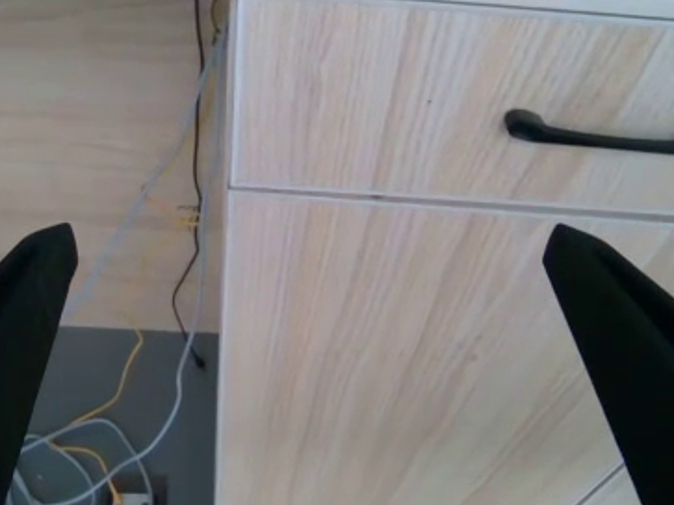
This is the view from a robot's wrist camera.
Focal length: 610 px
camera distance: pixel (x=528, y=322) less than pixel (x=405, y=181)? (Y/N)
N
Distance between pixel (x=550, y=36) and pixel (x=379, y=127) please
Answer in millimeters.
101
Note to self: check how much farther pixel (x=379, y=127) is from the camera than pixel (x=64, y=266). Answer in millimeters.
261
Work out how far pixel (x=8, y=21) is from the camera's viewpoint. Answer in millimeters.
806
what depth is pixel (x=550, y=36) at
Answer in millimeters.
351
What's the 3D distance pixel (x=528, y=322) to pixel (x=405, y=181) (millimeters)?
186
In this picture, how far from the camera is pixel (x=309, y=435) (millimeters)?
643
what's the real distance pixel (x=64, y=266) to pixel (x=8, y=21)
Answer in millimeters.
841
